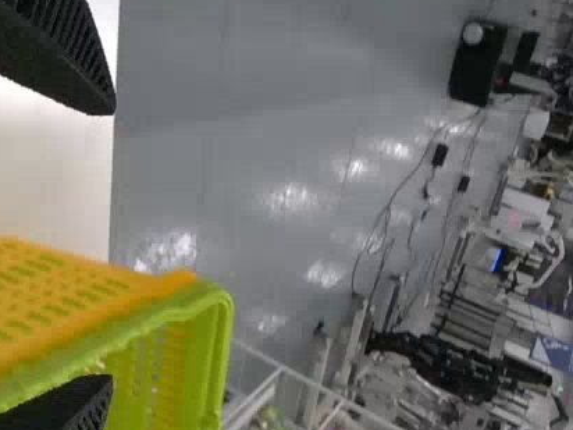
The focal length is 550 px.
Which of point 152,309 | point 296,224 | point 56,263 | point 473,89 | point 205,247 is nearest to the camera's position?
point 152,309

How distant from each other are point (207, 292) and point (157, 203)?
1.447 meters

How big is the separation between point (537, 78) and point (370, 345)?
2.439 meters

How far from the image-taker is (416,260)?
212.78 inches

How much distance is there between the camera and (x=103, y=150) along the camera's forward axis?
54.5cm

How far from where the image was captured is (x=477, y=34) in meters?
3.889

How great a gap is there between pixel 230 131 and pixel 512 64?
119.85 inches

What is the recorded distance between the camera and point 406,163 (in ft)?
12.948

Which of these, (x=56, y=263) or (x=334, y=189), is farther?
(x=334, y=189)

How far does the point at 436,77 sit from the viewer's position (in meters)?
3.795

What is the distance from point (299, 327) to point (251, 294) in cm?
82.3

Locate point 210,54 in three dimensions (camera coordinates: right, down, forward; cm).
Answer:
(-23.2, -49.4, 174.0)

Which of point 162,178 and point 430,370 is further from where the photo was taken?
point 430,370

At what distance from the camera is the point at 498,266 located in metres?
9.061

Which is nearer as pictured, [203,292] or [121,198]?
[203,292]

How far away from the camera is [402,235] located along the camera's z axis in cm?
456.4

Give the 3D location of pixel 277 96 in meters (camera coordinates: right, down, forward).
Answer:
(-0.032, -0.456, 2.151)

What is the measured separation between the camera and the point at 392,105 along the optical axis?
3277mm

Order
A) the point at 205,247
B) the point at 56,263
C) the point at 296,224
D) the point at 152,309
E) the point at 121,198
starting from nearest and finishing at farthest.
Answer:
the point at 152,309 < the point at 56,263 < the point at 121,198 < the point at 205,247 < the point at 296,224

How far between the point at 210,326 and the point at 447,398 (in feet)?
11.832

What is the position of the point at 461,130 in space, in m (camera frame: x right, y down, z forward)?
(1.646, -0.800, 5.088)

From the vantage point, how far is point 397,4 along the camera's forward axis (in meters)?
2.799

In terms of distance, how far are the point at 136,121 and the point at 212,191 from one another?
48.3 centimetres
